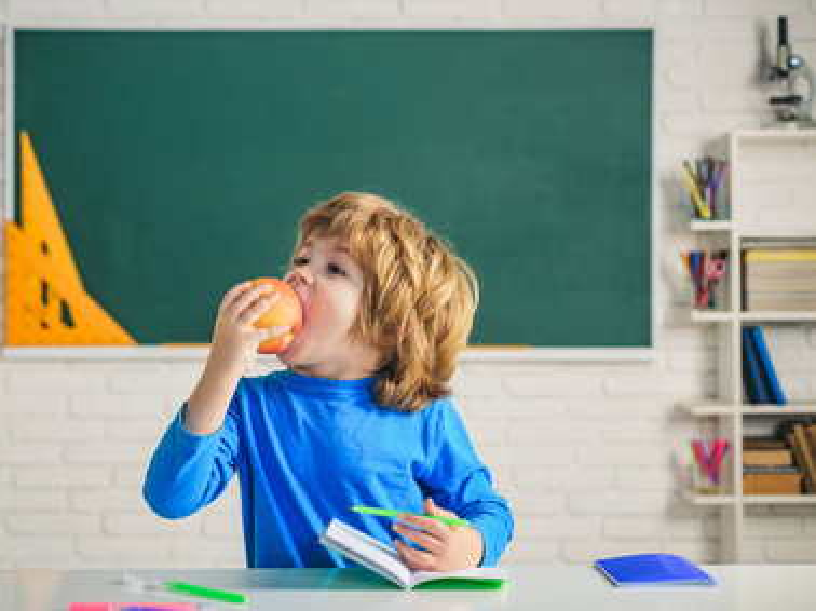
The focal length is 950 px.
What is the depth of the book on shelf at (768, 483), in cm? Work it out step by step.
Edge pixels: (742, 481), (801, 481)
Actual span parallel to the image plane ≈ 18.7 cm
Span in the image = 801 - 742 = 59 px
Depth = focal length * actual span / span in the image = 950 * 18.7 / 59 = 301.1 cm
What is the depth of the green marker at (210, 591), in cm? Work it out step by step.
Edge pixels: (163, 584), (246, 600)
Actual span parallel to the image plane ≈ 9.7 cm
Span in the image = sqrt((246 - 163)^2 + (600 - 584)^2) = 85 px
Depth = focal length * actual span / span in the image = 950 * 9.7 / 85 = 108.4 cm
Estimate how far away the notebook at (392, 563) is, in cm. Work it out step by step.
Edge pixels: (321, 534), (501, 588)
Actual span parallel to the image plane ≈ 22.0 cm
Span in the image = sqrt((501 - 321)^2 + (588 - 534)^2) = 188 px
Depth = focal length * actual span / span in the image = 950 * 22.0 / 188 = 111.2 cm
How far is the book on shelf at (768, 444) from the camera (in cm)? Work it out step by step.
Edge pixels: (742, 444), (787, 444)
Actual span parallel to the image plane ≈ 14.3 cm
Span in the image = 787 - 742 = 45 px
Depth = focal length * actual span / span in the image = 950 * 14.3 / 45 = 301.9 cm
